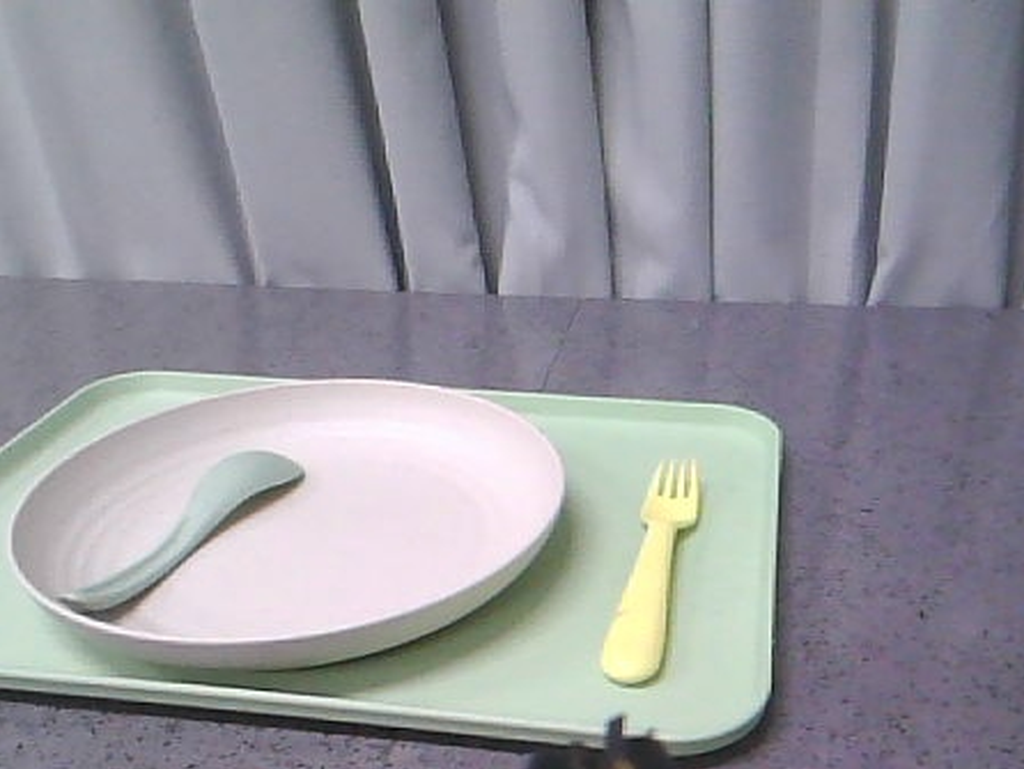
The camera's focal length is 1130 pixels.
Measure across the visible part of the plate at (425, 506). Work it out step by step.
Real size ~ 21.7 cm
Opposite edges: (10, 551), (561, 501)
Apparent size = sqrt((561 - 10)**2 + (551 - 501)**2) = 553 px
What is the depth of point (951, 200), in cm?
71.8
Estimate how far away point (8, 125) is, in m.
0.794
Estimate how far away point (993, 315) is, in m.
0.742
